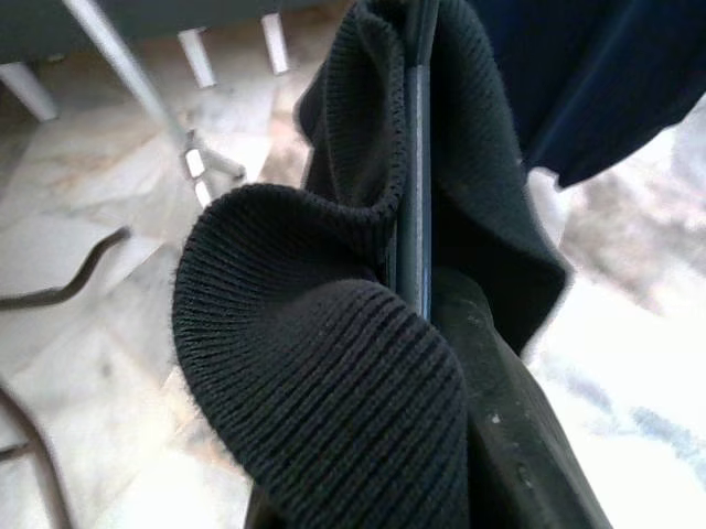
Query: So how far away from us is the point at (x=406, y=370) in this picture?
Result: 5.4 centimetres
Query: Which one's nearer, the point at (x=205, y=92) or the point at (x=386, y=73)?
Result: the point at (x=386, y=73)
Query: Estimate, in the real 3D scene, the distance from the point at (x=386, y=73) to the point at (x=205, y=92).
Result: 116.7 centimetres
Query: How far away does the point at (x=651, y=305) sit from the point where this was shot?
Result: 81.3 centimetres
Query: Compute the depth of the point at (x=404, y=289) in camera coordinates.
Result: 7.0 centimetres
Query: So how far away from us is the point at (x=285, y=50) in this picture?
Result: 109.8 centimetres
